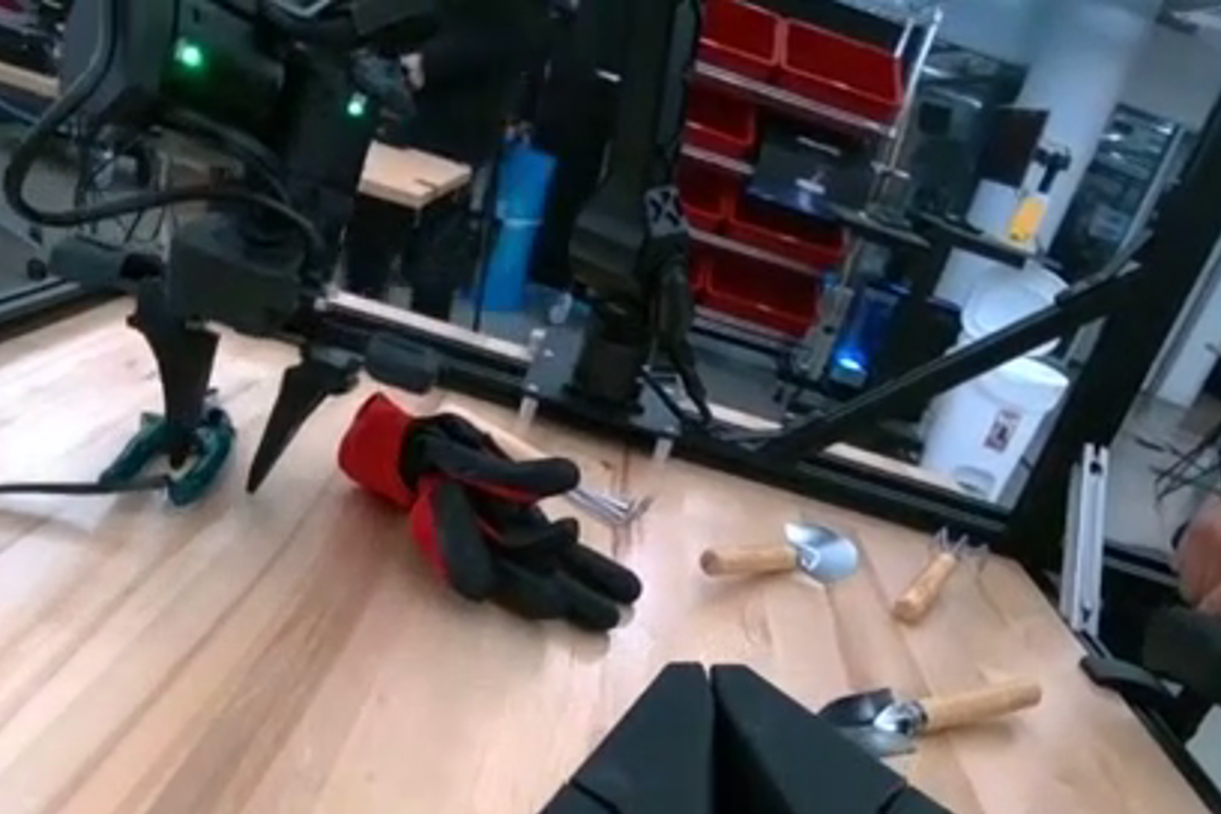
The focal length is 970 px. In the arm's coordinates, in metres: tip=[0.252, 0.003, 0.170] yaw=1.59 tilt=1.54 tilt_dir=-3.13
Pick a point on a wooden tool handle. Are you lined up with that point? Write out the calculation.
Wooden tool handle: at (992, 701)
Spot straight below the gripper: below the image
Error right in the image: about 0.234 m
Error up in the image: about 0.349 m
Image right, in the arm's axes = (cos(yaw), sin(yaw)) = (cos(1.59), sin(1.59)) = (-0.019, 1.000)
Image up, in the arm's axes = (-sin(yaw), cos(yaw)) = (-1.000, -0.019)
Move = error right * image right + error up * image up = 0.234 * (-0.019, 1.000) + 0.349 * (-1.000, -0.019) = (-0.353, 0.227) m
New position = tip + move = (0.252, 0.003) + (-0.353, 0.227) = (-0.101, 0.230) m
Distance to move = sqrt((-0.353)^2 + 0.227^2) = 0.420 m
Lined up (within 0.02 m)? 0.420 >= 0.02, so no
